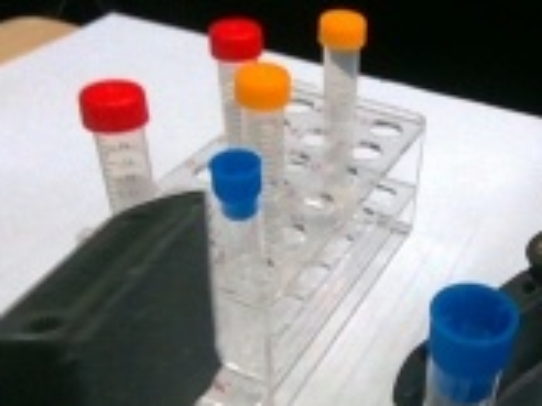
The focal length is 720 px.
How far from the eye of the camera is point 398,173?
1.337ft

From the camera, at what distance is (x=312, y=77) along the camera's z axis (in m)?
0.555

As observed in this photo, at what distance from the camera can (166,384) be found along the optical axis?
8.9 centimetres

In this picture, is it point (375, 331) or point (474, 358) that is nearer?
point (474, 358)

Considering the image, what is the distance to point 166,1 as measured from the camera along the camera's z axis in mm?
1393

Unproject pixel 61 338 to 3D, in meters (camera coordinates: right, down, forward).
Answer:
(-0.020, 0.013, 0.073)

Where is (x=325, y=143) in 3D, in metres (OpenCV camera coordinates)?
(0.026, -0.028, 0.336)

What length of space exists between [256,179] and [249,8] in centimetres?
104.6

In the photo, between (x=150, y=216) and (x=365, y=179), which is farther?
(x=365, y=179)

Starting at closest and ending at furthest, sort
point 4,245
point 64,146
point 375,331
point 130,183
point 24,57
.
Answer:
point 130,183
point 375,331
point 4,245
point 64,146
point 24,57

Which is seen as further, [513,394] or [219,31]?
[219,31]

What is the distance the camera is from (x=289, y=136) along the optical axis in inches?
13.37

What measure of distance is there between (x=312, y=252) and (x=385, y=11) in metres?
0.812

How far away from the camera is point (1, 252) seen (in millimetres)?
386

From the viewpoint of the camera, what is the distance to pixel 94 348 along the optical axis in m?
0.075

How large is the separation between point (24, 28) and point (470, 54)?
21.94 inches

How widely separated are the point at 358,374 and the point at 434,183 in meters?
0.162

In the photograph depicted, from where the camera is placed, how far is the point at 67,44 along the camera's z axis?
597 mm

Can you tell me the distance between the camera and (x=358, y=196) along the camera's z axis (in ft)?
0.989

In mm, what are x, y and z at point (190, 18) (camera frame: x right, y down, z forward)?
(-142, -340, 1369)

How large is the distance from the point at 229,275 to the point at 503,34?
759 mm

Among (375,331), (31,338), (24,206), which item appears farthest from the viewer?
(24,206)
